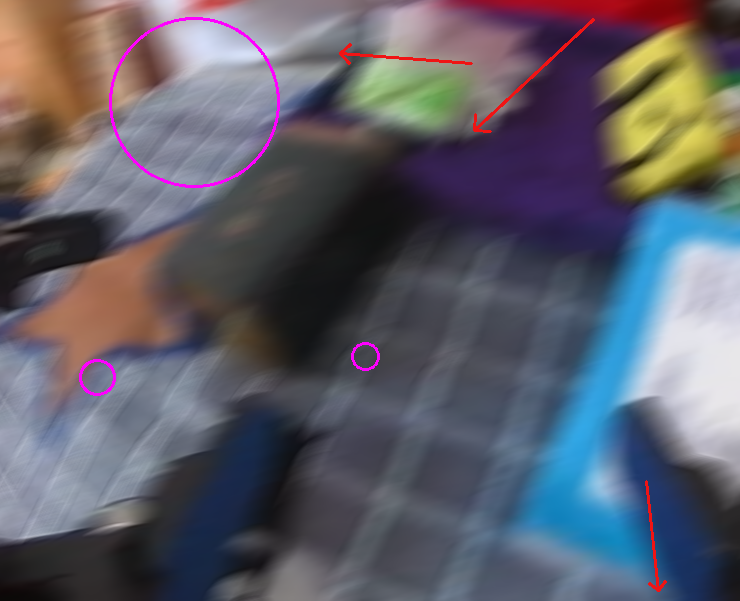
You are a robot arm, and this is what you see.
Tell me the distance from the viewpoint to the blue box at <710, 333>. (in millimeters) Around 175 mm.
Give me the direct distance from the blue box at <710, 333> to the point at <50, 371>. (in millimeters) Around 370 mm.
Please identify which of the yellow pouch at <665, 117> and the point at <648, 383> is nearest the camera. The point at <648, 383>.
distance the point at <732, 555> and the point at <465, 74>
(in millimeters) Around 320 mm.
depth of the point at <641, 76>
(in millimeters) Around 288 mm.
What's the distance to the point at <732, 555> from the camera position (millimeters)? Around 59 mm.
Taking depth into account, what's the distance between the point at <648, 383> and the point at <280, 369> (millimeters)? Around 179 mm.
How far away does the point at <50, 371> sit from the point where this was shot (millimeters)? Around 324 mm.
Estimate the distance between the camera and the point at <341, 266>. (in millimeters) Around 281 mm.
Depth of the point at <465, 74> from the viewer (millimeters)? Around 325 mm.
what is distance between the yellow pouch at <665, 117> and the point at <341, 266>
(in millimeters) Around 202 mm.
